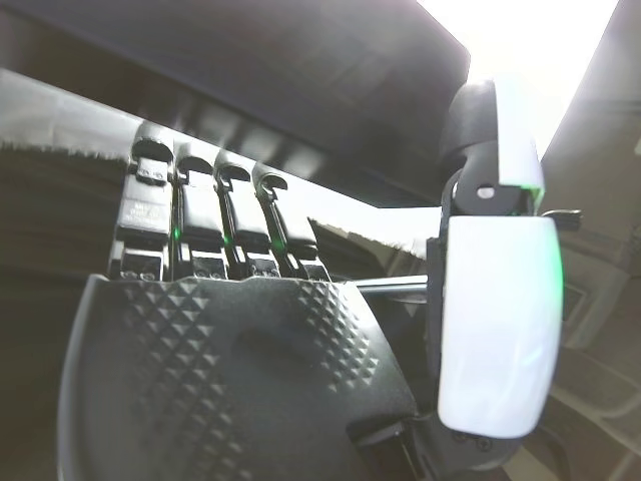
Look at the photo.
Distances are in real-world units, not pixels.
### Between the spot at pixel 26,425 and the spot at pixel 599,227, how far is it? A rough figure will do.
From the spot at pixel 599,227 to the spot at pixel 26,425 it is 2.0 meters.

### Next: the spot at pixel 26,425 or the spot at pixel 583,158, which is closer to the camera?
Between the spot at pixel 583,158 and the spot at pixel 26,425, the nearer to the camera turns out to be the spot at pixel 26,425.

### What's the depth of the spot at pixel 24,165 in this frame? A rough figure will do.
The camera is separated from the spot at pixel 24,165 by 0.5 meters.

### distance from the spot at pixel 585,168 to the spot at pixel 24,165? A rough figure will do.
The direct distance between the spot at pixel 585,168 and the spot at pixel 24,165 works out to 1.9 meters.

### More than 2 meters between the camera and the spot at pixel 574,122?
no

